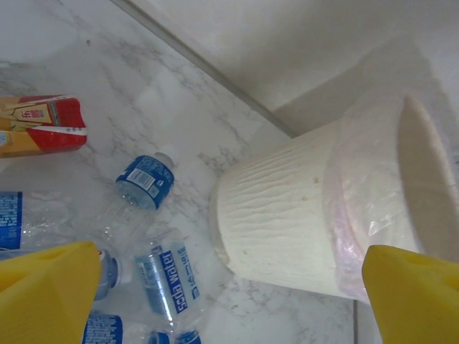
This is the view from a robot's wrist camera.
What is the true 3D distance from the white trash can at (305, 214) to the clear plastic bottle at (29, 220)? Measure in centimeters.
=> 27.6 cm
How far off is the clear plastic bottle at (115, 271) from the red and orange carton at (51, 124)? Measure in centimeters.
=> 17.3 cm
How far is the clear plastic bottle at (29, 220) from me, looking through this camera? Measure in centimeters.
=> 25.7 cm
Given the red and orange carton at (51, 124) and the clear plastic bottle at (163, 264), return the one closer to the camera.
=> the red and orange carton
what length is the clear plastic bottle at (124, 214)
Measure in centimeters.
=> 13.1 cm
